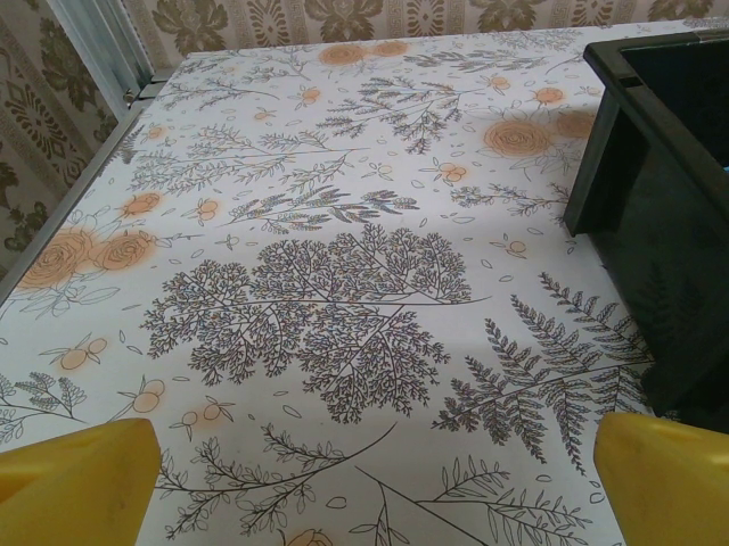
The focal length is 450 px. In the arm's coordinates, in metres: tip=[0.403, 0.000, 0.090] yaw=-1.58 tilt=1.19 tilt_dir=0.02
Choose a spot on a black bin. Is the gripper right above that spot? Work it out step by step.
Black bin: at (649, 199)
Where the gripper would land: (396, 523)
Offset right in the picture ≈ 0.100 m
Offset up in the picture ≈ 0.091 m
Picture right, in the arm's axes = (cos(yaw), sin(yaw)) = (cos(-1.58), sin(-1.58)) = (-0.009, -1.000)
Picture up, in the arm's axes = (-sin(yaw), cos(yaw)) = (1.000, -0.009)
Move = offset right × picture right + offset up × picture up = 0.100 × (-0.009, -1.000) + 0.091 × (1.000, -0.009) = (0.090, -0.101) m
Target = tip + move = (0.403, 0.000) + (0.090, -0.101) = (0.493, -0.101) m
Length of the move = √(0.090² + (-0.101)²) = 0.135 m
Lined up (within 0.02 m)? 0.135 ≥ 0.02, so no
